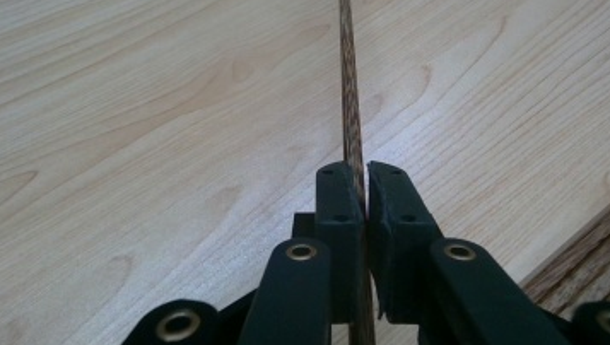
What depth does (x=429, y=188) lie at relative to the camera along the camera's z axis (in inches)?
6.24

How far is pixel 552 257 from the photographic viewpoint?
142 millimetres

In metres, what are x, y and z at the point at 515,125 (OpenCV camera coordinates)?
(0.101, -0.023, 0.173)

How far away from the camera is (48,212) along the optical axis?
16.0cm

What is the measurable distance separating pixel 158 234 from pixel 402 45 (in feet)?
0.511

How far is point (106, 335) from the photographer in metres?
0.136

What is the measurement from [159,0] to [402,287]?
22.3 centimetres

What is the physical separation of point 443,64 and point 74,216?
0.623 feet

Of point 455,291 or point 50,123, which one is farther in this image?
point 50,123

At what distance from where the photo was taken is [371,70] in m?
0.193

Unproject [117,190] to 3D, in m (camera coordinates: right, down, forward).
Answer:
(-0.081, 0.008, 0.164)

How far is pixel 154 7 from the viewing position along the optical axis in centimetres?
22.3

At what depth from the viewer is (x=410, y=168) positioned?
164mm

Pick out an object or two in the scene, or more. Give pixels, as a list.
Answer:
- chopstick (351, 96)

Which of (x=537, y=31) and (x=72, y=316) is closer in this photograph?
(x=72, y=316)

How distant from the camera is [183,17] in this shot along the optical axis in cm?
21.8

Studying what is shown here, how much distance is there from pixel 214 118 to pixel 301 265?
5.06 inches

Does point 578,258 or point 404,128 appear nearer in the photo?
point 578,258
